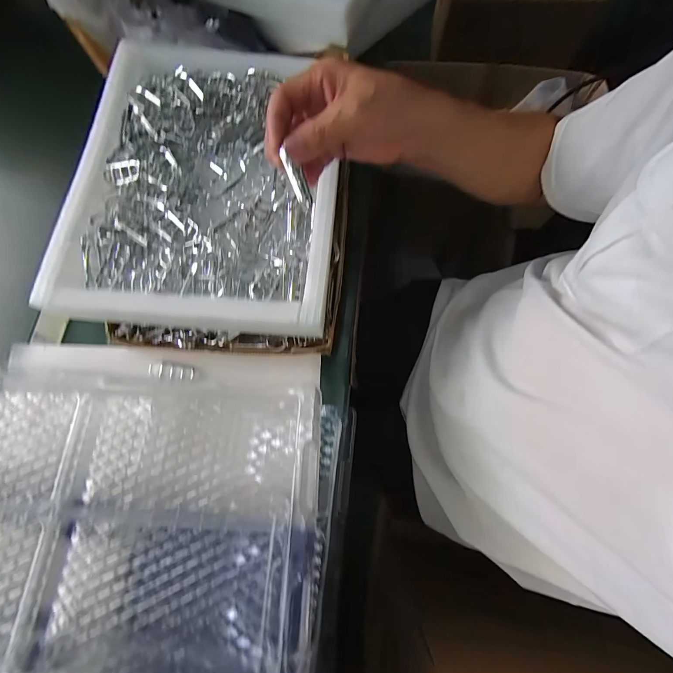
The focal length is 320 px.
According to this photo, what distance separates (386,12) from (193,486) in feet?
2.11

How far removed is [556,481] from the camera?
263 millimetres

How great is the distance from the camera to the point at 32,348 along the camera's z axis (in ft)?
1.23

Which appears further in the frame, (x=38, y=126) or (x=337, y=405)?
(x=38, y=126)

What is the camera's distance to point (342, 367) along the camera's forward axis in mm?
378

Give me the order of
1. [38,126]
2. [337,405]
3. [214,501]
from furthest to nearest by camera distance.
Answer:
[38,126]
[337,405]
[214,501]

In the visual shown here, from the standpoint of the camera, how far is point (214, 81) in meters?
0.39

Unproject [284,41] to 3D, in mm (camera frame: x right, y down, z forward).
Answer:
(-73, -412, 454)

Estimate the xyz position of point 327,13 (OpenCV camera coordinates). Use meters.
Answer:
(-0.012, -0.402, 0.404)

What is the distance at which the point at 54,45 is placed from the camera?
49.5 centimetres

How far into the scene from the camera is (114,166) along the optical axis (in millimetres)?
352

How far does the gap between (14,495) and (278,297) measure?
0.29m

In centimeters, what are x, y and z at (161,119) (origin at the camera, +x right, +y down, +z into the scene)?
(-20.1, -24.8, 37.2)

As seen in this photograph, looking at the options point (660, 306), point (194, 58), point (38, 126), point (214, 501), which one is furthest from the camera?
point (38, 126)

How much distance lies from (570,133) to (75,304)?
51.9 centimetres

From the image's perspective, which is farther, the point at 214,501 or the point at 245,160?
the point at 245,160

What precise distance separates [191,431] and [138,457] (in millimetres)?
51

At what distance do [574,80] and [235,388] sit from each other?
3.884ft

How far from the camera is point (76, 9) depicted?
37.6 centimetres

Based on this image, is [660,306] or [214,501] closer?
[660,306]

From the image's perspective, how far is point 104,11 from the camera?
15.65 inches

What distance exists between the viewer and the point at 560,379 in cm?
26.8

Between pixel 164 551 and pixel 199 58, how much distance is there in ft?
1.78
